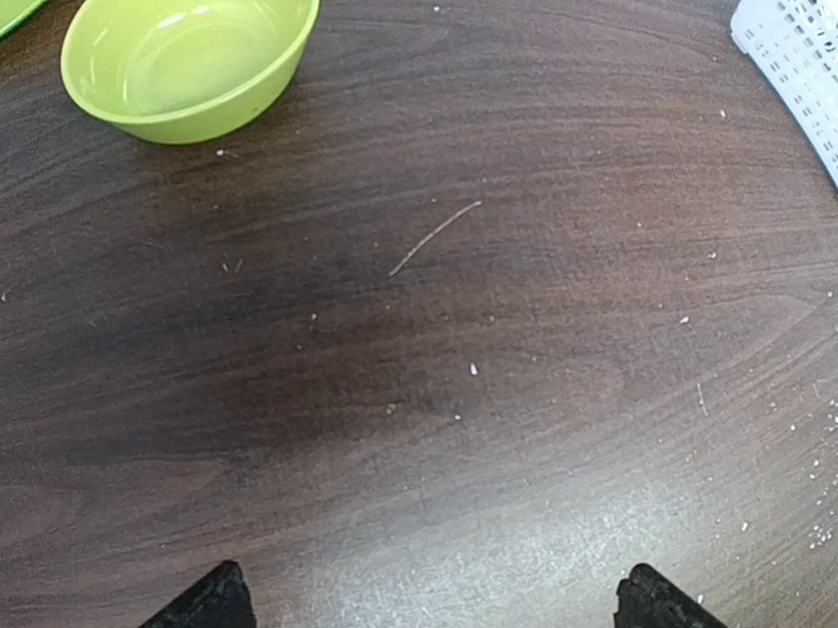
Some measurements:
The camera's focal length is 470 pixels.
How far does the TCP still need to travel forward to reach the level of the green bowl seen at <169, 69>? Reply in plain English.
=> About 15.5 cm along the axis.
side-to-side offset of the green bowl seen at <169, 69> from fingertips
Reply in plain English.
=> Just about 12.9 cm to the left.
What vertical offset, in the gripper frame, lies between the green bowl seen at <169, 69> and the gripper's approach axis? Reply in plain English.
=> It's 13.8 cm up.
